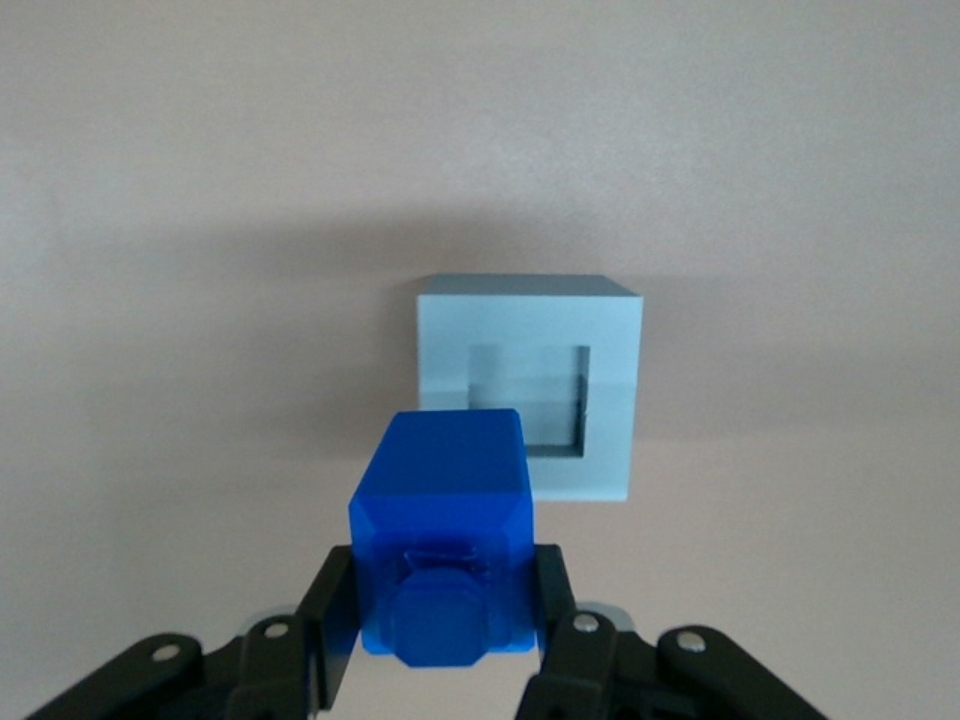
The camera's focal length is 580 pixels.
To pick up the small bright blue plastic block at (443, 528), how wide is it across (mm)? Around 44 mm, I'd say.
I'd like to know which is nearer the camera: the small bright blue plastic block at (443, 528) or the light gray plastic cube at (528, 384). That would be the small bright blue plastic block.
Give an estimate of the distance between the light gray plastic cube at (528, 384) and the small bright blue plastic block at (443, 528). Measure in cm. They're about 11.8 cm apart.
